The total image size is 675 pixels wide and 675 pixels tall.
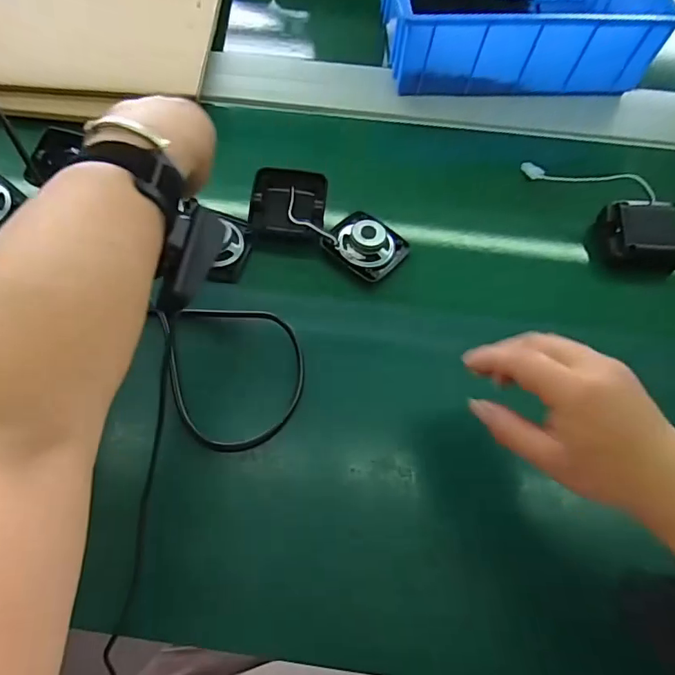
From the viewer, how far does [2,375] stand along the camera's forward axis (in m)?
0.175

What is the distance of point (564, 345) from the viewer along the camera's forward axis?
0.298m

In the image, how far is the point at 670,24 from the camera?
0.555m

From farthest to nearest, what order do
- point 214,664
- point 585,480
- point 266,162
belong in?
point 266,162
point 214,664
point 585,480

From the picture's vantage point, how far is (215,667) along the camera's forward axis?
0.448 m

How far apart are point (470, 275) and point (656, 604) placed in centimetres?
30.4

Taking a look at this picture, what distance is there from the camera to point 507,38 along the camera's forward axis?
551 millimetres

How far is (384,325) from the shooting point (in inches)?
20.60

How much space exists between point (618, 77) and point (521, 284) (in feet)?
0.984

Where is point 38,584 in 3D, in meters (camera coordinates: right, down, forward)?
(-0.117, 0.096, 0.168)

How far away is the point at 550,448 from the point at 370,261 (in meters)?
0.255

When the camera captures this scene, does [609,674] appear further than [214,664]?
No

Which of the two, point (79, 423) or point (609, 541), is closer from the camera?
point (79, 423)

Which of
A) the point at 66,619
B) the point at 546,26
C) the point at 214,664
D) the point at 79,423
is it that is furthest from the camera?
the point at 546,26

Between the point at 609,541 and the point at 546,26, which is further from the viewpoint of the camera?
the point at 546,26

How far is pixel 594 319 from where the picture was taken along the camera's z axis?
490mm

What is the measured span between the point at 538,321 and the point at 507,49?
300 mm

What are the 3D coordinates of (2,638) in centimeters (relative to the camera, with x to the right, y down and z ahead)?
(-12.1, 10.9, 15.2)

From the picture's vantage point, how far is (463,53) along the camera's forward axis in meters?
0.559

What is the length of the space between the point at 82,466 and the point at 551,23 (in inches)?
23.83

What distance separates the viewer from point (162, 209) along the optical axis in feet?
0.871

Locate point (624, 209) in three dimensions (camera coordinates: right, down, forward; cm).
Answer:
(27.2, -11.9, 50.5)

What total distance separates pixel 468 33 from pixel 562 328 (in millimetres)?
321
